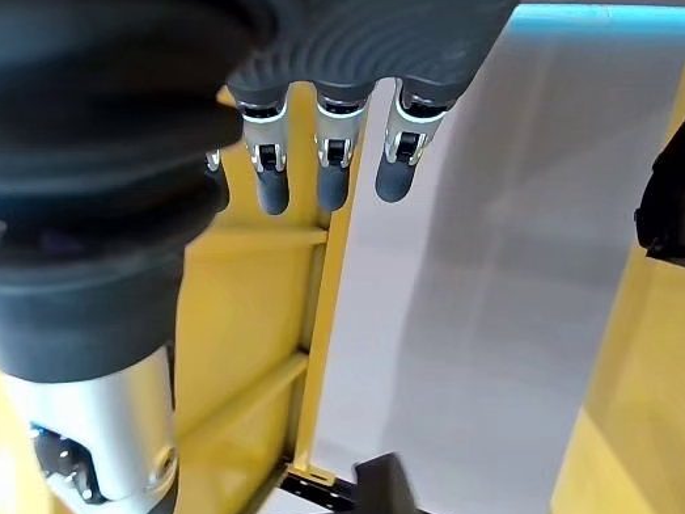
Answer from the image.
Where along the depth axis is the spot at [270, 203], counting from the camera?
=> 19.7 centimeters
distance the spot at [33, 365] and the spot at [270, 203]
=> 14.6 centimeters
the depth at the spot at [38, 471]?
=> 16.8 centimeters
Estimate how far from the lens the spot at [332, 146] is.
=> 16.8 centimeters
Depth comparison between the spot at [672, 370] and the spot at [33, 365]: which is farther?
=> the spot at [672, 370]
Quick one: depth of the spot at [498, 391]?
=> 68.5 centimeters
